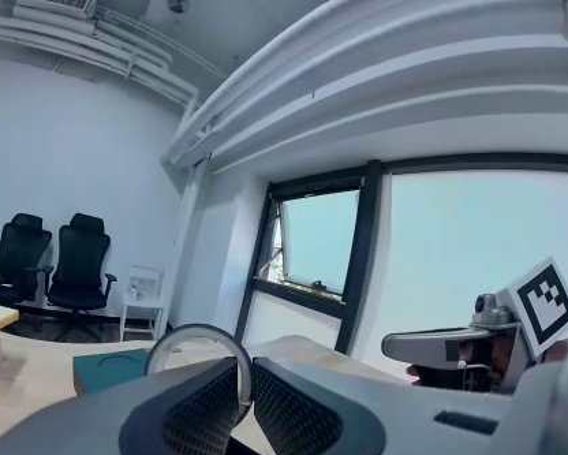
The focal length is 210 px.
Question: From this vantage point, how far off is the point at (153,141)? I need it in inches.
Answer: 84.4 in

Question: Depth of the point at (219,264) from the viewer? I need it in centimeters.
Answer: 165.1 cm

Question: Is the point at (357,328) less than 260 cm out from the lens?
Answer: yes

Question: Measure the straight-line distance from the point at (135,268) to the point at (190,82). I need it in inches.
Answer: 91.4 in

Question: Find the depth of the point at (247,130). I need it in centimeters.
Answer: 169.7 cm

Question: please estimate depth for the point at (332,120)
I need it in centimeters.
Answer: 126.3 cm

